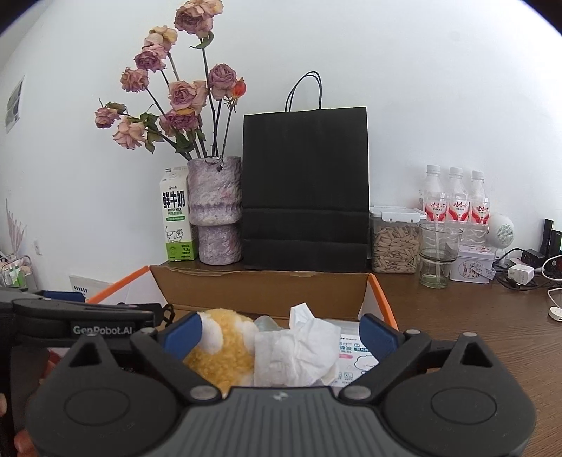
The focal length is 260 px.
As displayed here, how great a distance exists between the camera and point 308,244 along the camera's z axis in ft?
1.70

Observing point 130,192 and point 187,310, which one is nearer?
point 187,310

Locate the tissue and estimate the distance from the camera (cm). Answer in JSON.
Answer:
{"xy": [295, 351], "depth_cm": 14.3}

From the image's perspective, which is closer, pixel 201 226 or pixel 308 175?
pixel 308 175

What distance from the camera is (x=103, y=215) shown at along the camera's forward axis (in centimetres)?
78.6

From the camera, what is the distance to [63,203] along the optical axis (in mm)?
840

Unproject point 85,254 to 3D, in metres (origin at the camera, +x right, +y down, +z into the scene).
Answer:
(-0.831, 0.003, 0.877)

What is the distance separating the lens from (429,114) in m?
0.47

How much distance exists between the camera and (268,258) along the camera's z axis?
0.55 meters

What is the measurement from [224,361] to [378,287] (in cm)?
18.9

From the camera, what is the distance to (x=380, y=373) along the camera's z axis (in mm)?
63

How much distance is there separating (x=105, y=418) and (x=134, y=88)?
0.63 metres

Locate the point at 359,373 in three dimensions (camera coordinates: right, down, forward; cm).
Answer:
(5.0, 7.6, 15.0)

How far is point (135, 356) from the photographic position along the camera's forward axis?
0.240ft

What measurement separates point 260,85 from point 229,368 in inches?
24.47

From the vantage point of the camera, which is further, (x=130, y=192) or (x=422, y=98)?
(x=130, y=192)

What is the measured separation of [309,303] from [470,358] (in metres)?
0.28

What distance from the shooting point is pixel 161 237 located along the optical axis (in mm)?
742
